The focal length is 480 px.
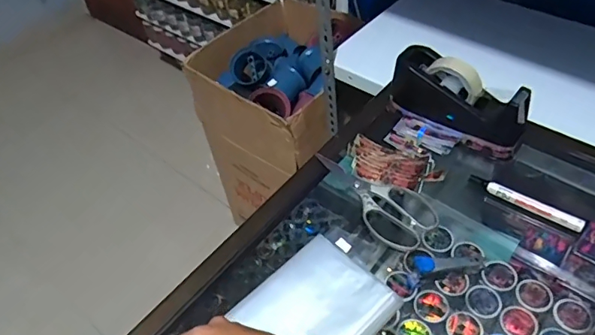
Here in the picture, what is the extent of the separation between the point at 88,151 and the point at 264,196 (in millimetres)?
1386

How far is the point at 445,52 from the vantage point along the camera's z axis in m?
0.977

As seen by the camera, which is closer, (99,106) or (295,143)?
(295,143)

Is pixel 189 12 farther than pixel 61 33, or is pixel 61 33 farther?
pixel 61 33

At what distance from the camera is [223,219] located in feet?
7.054

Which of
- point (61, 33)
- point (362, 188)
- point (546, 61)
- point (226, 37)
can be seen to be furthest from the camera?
point (61, 33)

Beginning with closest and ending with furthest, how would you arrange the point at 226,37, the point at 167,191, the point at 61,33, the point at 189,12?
the point at 226,37
the point at 189,12
the point at 167,191
the point at 61,33

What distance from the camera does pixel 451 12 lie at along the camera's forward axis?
1144 mm

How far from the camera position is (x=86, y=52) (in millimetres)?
2311

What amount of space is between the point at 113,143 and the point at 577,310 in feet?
6.713

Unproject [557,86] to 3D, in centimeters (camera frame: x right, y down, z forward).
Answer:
(47.5, -14.9, 86.9)

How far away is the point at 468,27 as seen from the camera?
115.1 cm

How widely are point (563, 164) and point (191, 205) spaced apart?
5.676 feet

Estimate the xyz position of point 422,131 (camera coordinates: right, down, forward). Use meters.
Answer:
(0.187, -0.053, 0.711)

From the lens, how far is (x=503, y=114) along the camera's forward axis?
26.34 inches

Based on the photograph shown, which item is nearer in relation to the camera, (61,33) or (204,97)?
(204,97)

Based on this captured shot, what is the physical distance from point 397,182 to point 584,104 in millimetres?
435

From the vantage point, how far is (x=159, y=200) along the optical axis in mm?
2247

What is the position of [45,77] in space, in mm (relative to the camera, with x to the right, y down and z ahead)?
(-1212, -432, 2290)

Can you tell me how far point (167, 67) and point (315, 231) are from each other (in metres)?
1.433

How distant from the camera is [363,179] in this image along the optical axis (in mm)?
682

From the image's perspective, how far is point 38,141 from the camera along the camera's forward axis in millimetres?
2461

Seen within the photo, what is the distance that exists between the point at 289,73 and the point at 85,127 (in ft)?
4.984
